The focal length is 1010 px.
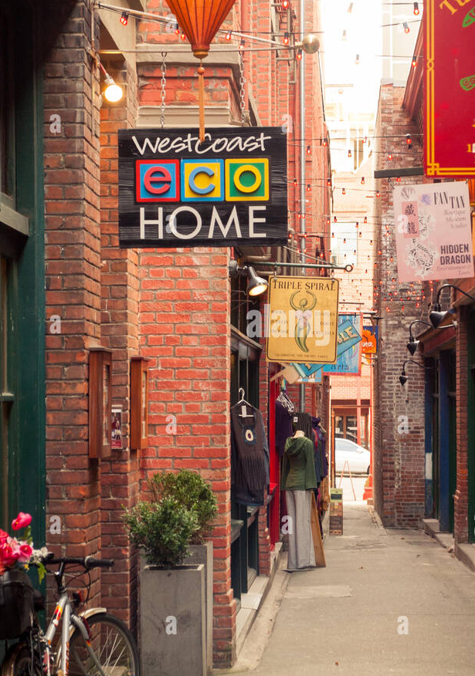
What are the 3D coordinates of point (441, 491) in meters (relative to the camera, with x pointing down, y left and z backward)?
(3.00, -3.96, -19.45)

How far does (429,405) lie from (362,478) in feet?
54.4

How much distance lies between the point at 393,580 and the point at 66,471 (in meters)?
7.88

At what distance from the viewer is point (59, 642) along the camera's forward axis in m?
5.46

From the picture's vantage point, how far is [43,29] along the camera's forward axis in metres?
6.47

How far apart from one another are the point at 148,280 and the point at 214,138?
7.84ft

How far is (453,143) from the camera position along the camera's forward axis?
507cm

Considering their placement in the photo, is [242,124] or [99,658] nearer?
[99,658]

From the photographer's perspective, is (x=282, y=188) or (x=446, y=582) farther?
(x=446, y=582)

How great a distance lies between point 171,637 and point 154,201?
2.77 m

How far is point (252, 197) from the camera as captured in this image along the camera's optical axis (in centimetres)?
618

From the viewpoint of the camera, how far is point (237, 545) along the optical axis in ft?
34.8

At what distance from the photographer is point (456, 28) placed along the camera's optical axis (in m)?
5.15

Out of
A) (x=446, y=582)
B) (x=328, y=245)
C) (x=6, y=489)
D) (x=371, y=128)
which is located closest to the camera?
(x=6, y=489)

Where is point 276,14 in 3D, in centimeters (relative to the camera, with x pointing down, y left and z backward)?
(-495, -59, -1557)

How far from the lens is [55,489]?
623 cm

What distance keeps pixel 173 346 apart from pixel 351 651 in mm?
3113

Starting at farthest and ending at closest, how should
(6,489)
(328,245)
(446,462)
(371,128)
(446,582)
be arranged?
(371,128)
(328,245)
(446,462)
(446,582)
(6,489)

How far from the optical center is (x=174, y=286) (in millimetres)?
8376

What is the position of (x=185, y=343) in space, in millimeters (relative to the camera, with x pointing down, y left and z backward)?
(42, 425, -8369)

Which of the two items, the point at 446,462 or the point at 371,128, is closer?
the point at 446,462

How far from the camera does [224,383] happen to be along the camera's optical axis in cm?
832

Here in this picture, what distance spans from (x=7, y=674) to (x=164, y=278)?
4238 millimetres
